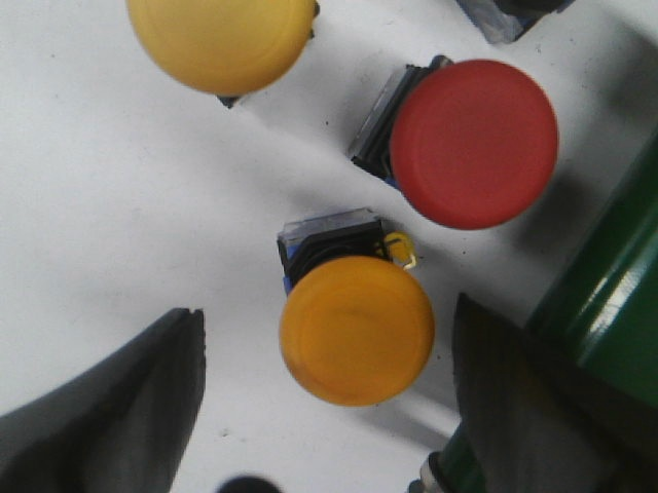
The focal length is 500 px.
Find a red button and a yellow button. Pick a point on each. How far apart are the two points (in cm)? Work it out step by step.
Red button: at (472, 142), depth ~ 11.3 cm
Yellow button: at (357, 329), depth ~ 12.1 cm
Difference in the image plane ~ 5.0 cm
Depth difference = 12.1 - 11.3 = 0.8 cm
Total distance = sqrt(difference in the image plane**2 + depth difference**2) = sqrt(5.0**2 + 0.8**2) = 5.1 cm
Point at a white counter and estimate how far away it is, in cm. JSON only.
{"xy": [104, 206], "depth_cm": 18.3}
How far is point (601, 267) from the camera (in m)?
0.133
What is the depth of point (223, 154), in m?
0.183
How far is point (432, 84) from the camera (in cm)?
11.1
